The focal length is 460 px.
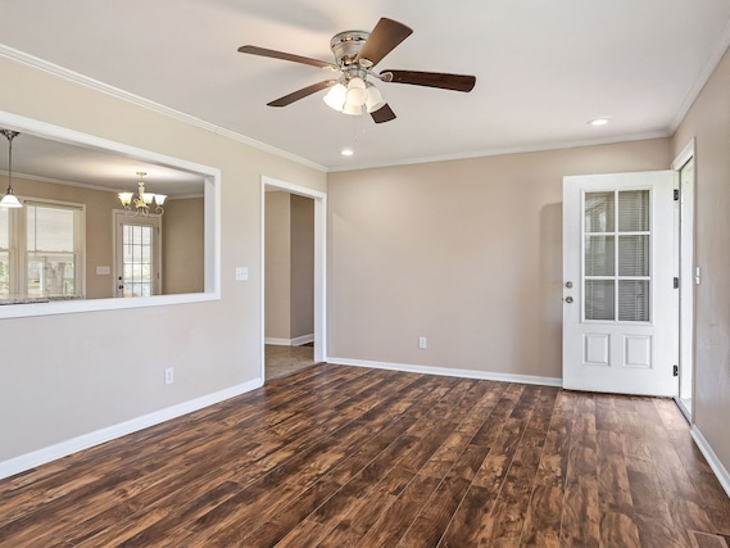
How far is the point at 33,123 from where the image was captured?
2.74 m

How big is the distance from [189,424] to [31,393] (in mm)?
1122

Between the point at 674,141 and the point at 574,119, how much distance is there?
1.04 m

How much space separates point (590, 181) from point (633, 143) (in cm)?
58

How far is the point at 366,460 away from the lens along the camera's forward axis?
9.45 feet

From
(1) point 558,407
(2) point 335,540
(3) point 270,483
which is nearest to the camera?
(2) point 335,540

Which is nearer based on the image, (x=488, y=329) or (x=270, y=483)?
(x=270, y=483)

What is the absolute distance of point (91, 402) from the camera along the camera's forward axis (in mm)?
3100

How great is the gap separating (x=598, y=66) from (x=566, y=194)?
1.74 metres

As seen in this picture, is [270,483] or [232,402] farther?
[232,402]

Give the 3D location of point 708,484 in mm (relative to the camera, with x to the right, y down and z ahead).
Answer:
(1898, 1162, 2552)

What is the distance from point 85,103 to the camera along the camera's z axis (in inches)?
120

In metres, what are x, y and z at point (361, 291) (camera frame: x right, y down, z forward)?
(-0.05, 0.22, 5.63)

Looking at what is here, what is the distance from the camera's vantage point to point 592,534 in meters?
2.09

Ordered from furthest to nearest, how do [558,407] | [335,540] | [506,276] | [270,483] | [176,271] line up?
[176,271] → [506,276] → [558,407] → [270,483] → [335,540]

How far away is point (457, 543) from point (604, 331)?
9.98ft

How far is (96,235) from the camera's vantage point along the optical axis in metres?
6.94

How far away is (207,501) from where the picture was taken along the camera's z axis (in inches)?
93.5

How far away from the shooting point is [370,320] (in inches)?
220

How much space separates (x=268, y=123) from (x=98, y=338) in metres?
2.20

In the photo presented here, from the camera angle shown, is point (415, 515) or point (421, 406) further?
point (421, 406)

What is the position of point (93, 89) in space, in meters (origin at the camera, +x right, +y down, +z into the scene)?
(-1.85, -1.25, 3.07)

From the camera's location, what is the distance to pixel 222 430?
11.2ft
